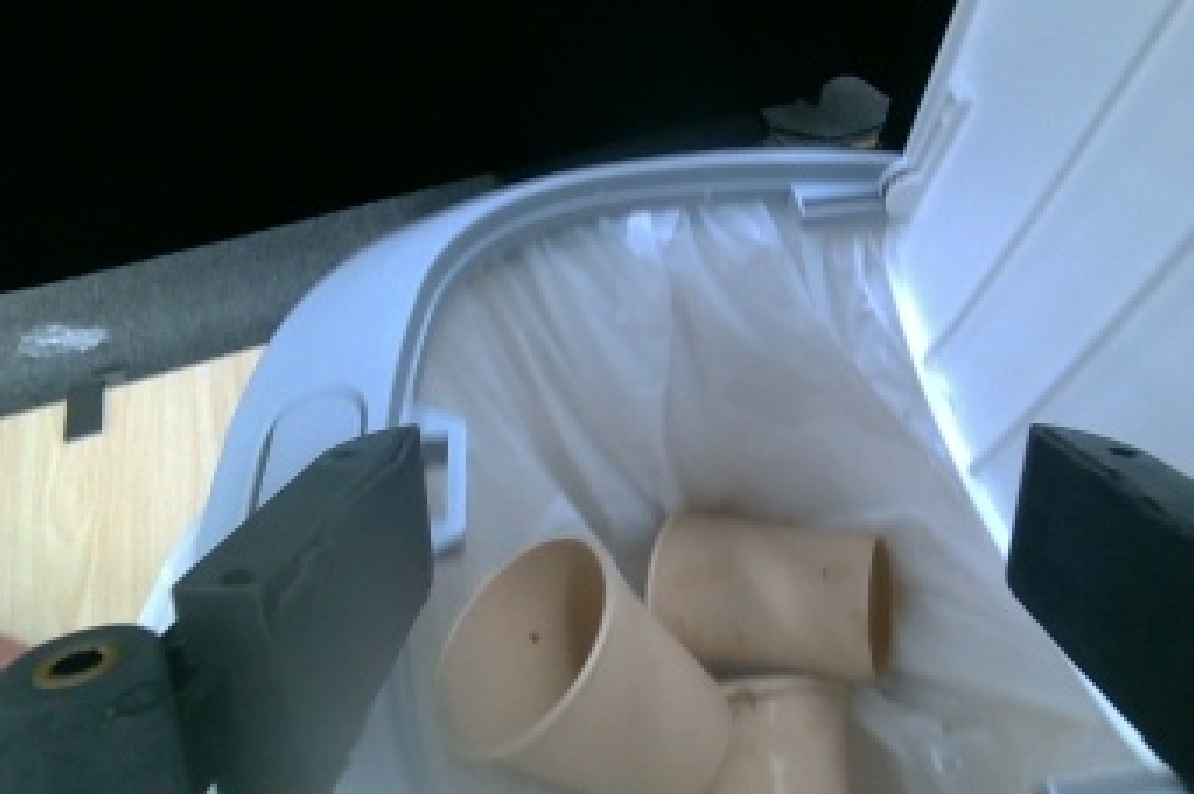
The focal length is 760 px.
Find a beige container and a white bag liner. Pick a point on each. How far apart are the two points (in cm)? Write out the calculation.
Beige container: pixel (772, 592), depth ≈ 28.3 cm
White bag liner: pixel (667, 365), depth ≈ 24.9 cm
Difference in the image plane ≈ 9.1 cm
Depth difference = 28.3 - 24.9 = 3.4 cm
Straight-line distance = √(difference in the image plane² + depth difference²) = √(9.1² + 3.4²) = 9.7 cm
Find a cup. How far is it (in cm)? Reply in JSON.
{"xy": [793, 708], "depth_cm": 27.5}
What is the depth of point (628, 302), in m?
0.228
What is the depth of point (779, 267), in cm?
22.1
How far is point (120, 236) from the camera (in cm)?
131.3
